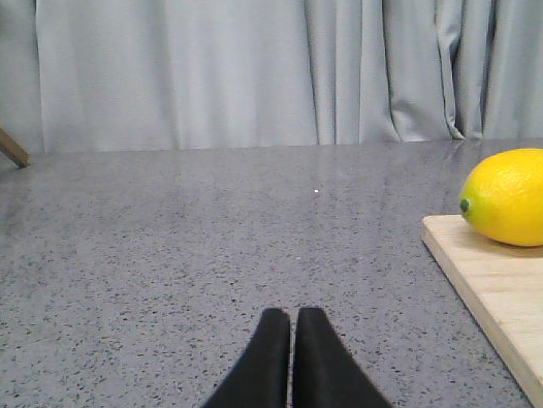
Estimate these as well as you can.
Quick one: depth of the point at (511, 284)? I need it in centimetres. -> 29.0 centimeters
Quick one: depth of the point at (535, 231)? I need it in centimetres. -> 30.9 centimeters
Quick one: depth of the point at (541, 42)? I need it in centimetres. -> 69.1 centimeters
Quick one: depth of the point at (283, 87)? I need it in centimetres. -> 69.0 centimeters
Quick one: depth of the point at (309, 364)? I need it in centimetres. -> 8.9 centimeters
